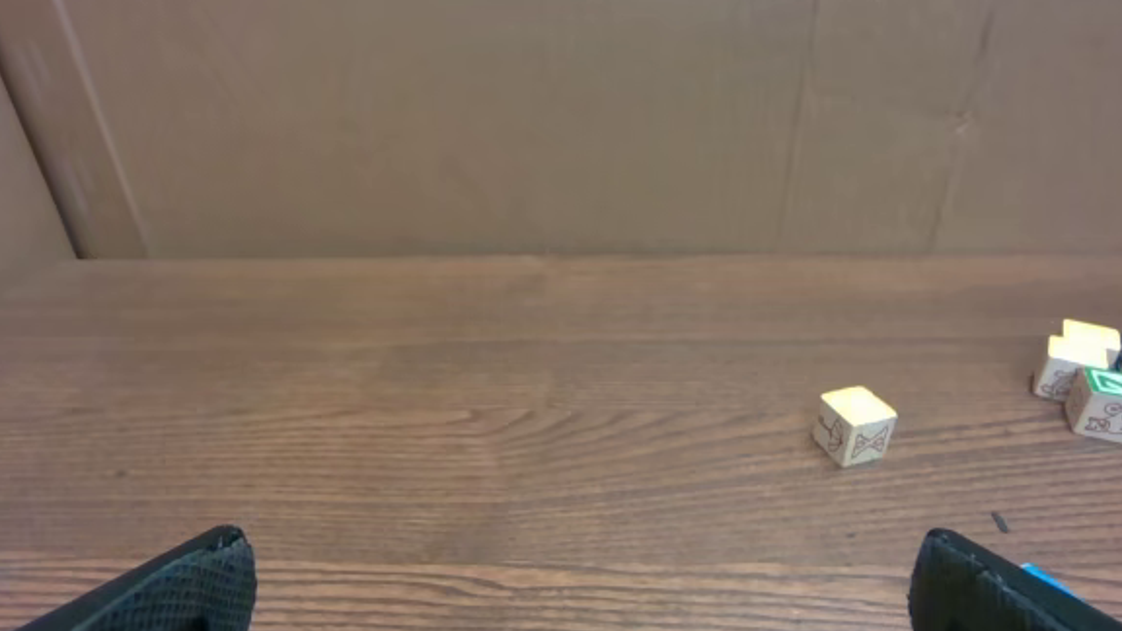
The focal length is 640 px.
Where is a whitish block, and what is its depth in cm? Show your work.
Pixel: (1070, 355)
Edge pixels: (1065, 399), (1076, 342)
Apparent size = √((1076 - 1065)² + (399 - 342)²) = 58 px
Actual size ≈ 3.6 cm
Depth = focal length · actual size / apparent size = 640 · 3.6 / 58 = 39.7 cm
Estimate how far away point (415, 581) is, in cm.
29.2
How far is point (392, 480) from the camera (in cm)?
35.2
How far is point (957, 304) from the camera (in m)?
0.497
